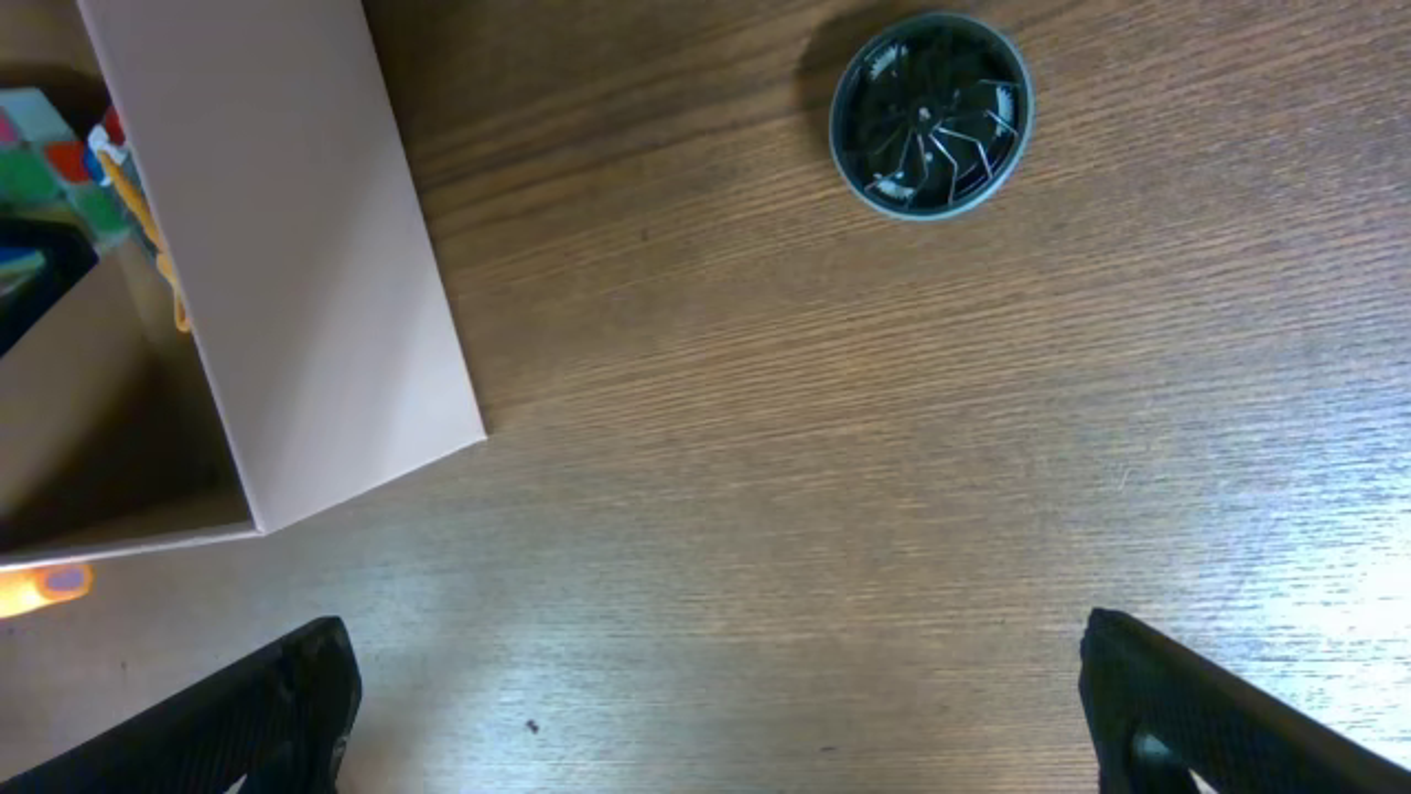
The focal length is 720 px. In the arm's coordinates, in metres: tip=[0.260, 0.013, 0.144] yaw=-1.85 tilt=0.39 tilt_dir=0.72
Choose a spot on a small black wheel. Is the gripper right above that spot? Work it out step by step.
Small black wheel: at (933, 100)
Where the gripper would land: (856, 404)
Error right in the image ≈ 0.019 m
Error up in the image ≈ 0.090 m
Image right, in the arm's axes = (cos(yaw), sin(yaw)) = (cos(-1.85), sin(-1.85)) = (-0.276, -0.961)
Image up, in the arm's axes = (-sin(yaw), cos(yaw)) = (0.961, -0.276)
Move = error right · image right + error up · image up = 0.019 · (-0.276, -0.961) + 0.090 · (0.961, -0.276) = (0.081, -0.043) m
New position = tip + move = (0.260, 0.013) + (0.081, -0.043) = (0.341, -0.030) m
Length of the move = √(0.081² + (-0.043)²) = 0.092 m
Lined up (within 0.02 m)? 0.092 ≥ 0.02, so no
